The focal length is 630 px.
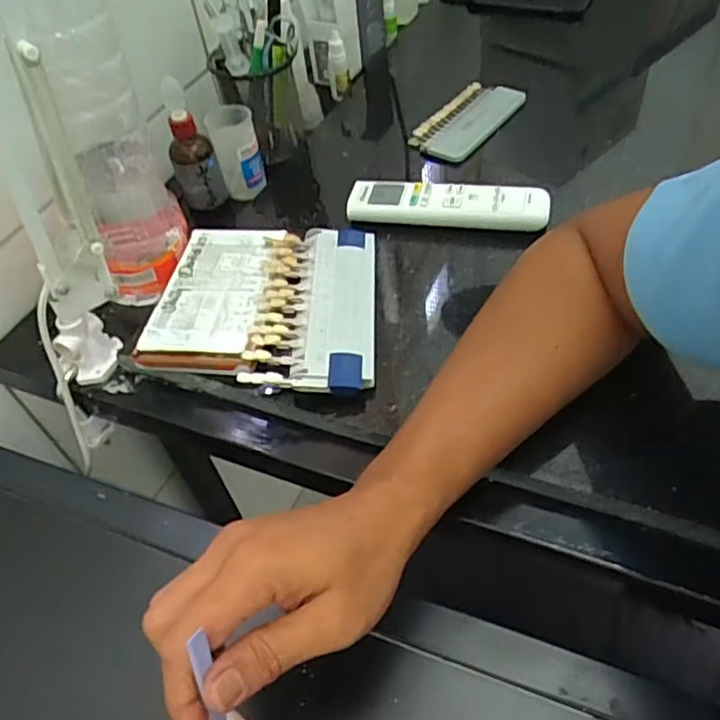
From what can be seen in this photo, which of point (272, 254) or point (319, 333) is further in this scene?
point (272, 254)

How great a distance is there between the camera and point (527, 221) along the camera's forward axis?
0.56m

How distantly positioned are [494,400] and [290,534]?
0.474ft

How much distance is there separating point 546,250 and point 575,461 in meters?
0.14

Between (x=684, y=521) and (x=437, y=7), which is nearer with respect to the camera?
(x=684, y=521)

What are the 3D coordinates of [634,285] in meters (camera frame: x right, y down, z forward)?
(0.159, -0.043, 0.361)

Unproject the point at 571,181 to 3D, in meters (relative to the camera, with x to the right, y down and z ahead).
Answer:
(0.507, -0.426, 1.503)

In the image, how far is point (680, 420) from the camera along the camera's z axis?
0.42 m

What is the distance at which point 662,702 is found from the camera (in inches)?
14.17

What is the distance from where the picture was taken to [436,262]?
54.5 centimetres

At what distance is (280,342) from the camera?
0.47m

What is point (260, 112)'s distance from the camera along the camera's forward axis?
26.45 inches

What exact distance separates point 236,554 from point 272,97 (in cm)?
51.6

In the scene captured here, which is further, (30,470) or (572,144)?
(572,144)

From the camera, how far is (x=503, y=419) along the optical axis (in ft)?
1.22

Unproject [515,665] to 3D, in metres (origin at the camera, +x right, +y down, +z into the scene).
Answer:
(0.098, 0.192, 0.386)

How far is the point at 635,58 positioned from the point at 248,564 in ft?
4.25

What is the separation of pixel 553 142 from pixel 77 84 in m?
1.10

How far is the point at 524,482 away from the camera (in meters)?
0.40

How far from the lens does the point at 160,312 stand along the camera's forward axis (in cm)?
50.8

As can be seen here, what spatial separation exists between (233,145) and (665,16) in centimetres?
95.6

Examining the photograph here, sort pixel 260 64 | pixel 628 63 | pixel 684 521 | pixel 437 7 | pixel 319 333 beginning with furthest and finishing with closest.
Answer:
pixel 628 63
pixel 437 7
pixel 260 64
pixel 319 333
pixel 684 521

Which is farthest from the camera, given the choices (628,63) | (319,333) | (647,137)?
(647,137)
